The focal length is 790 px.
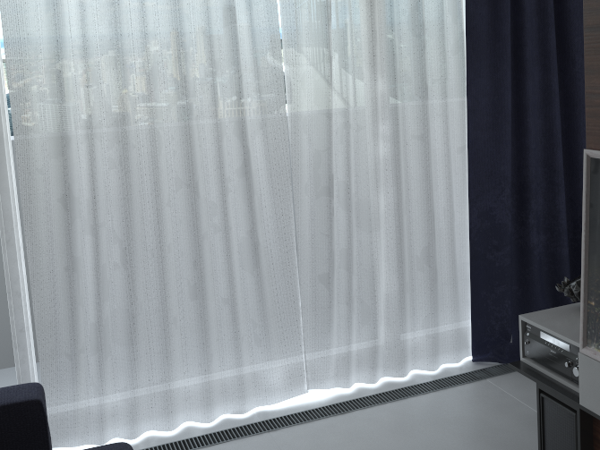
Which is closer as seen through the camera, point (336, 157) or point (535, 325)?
point (535, 325)

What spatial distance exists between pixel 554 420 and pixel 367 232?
120 cm

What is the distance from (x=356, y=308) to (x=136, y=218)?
1128 millimetres

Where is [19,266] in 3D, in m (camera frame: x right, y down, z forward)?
(-1.14, 0.16, 3.34)

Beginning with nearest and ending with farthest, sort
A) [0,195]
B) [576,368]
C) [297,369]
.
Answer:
1. [576,368]
2. [0,195]
3. [297,369]

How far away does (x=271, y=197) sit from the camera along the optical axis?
11.5 ft

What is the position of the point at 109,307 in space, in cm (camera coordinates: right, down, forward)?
(-79, 34, 339)

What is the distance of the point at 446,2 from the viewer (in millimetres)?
3663

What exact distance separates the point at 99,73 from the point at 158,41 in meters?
0.27

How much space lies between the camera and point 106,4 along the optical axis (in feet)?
10.3

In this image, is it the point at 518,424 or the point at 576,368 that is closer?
the point at 576,368

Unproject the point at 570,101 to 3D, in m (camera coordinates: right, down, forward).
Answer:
(1.38, -0.63, 3.92)

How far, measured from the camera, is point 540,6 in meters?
3.77

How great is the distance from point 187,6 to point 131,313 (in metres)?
1.30

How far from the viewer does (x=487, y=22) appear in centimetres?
372

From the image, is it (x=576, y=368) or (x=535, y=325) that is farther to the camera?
(x=535, y=325)

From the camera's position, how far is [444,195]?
381cm

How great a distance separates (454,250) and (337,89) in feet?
3.29

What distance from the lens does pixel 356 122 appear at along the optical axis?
3622mm

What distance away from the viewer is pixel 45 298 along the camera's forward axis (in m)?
3.28

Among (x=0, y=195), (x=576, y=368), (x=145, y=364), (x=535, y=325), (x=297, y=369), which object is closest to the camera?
(x=576, y=368)

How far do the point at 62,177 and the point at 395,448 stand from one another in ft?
5.57

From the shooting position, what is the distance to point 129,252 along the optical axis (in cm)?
331
